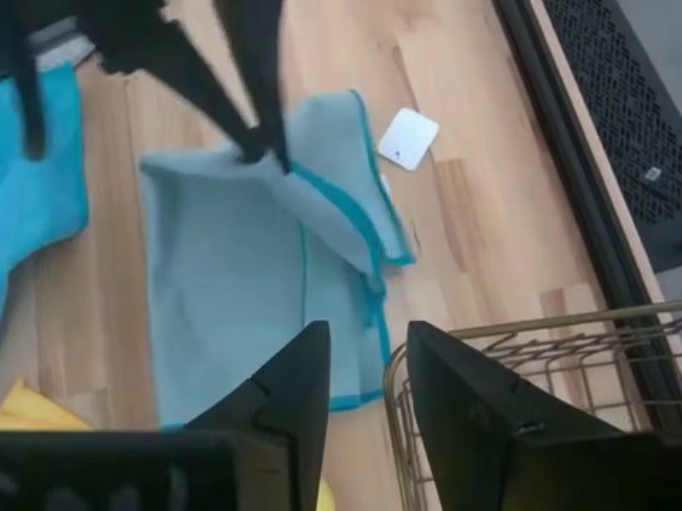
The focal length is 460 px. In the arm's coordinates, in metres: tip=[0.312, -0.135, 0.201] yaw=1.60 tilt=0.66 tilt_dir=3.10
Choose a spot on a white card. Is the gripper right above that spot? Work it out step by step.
White card: pixel (409, 136)
Spot straight below the gripper: (322, 378)
Offset right in the image ~ 0.068 m
Offset up in the image ~ 0.187 m
Image right, in the arm's axes = (cos(yaw), sin(yaw)) = (cos(1.60), sin(1.60)) = (-0.029, 1.000)
Image up, in the arm's axes = (-sin(yaw), cos(yaw)) = (-1.000, -0.029)
Move = offset right * image right + offset up * image up = 0.068 * (-0.029, 1.000) + 0.187 * (-1.000, -0.029) = (-0.189, 0.063) m
Goal = tip + move = (0.312, -0.135) + (-0.189, 0.063) = (0.123, -0.072) m
Length of the move = sqrt((-0.189)**2 + 0.063**2) = 0.199 m
Lined up (within 0.02 m)? 0.199 >= 0.02, so no
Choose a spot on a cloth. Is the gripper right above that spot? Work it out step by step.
Cloth: pixel (273, 243)
Spot straight below the gripper: (322, 378)
Offset right in the image ~ -0.036 m
Offset up in the image ~ 0.096 m
Image right, in the arm's axes = (cos(yaw), sin(yaw)) = (cos(1.60), sin(1.60)) = (-0.029, 1.000)
Image up, in the arm's axes = (-sin(yaw), cos(yaw)) = (-1.000, -0.029)
Move = offset right * image right + offset up * image up = -0.036 * (-0.029, 1.000) + 0.096 * (-1.000, -0.029) = (-0.095, -0.039) m
Goal = tip + move = (0.312, -0.135) + (-0.095, -0.039) = (0.217, -0.174) m
Length of the move = sqrt((-0.095)**2 + (-0.039)**2) = 0.103 m
Lined up (within 0.02 m)? 0.103 >= 0.02, so no
